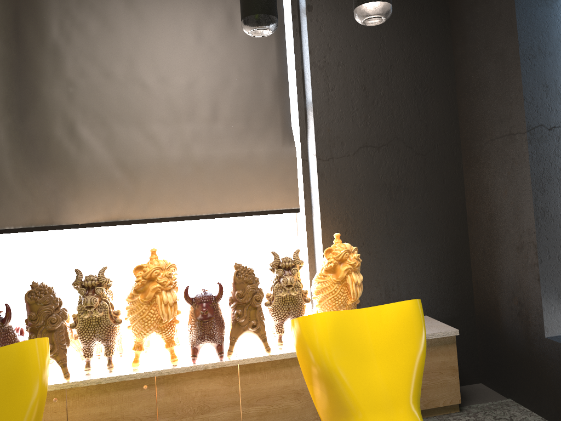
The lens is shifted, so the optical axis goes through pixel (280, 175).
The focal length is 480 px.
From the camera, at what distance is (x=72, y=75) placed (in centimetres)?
321

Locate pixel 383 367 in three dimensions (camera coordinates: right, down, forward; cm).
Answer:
(47, 86, 219)

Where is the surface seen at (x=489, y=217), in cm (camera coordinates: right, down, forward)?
(141, 28, 327)

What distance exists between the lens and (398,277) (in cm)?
339

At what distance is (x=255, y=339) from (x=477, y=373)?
1.66 metres

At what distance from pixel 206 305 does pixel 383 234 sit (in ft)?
4.54

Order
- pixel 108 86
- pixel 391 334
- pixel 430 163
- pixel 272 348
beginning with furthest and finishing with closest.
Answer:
pixel 430 163
pixel 108 86
pixel 272 348
pixel 391 334

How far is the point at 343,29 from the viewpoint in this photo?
11.2 ft

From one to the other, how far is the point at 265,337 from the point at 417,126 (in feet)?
5.96

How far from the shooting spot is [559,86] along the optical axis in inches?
116

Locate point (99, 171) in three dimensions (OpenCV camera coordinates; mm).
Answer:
(-1198, -23, 3205)

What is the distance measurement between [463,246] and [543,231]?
704 millimetres

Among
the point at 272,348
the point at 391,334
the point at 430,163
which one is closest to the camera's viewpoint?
the point at 391,334

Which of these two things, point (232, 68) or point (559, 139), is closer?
point (559, 139)

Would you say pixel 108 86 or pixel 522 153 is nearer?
pixel 522 153

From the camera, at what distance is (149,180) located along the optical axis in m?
3.28

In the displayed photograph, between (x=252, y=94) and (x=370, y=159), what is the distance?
96cm

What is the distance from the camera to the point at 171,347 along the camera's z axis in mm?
2666

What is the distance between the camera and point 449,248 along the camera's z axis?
11.4 ft

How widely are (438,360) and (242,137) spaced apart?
1.93 m

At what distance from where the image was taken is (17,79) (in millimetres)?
3152

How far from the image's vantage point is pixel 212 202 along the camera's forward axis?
337 centimetres

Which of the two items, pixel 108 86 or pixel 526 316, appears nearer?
pixel 526 316
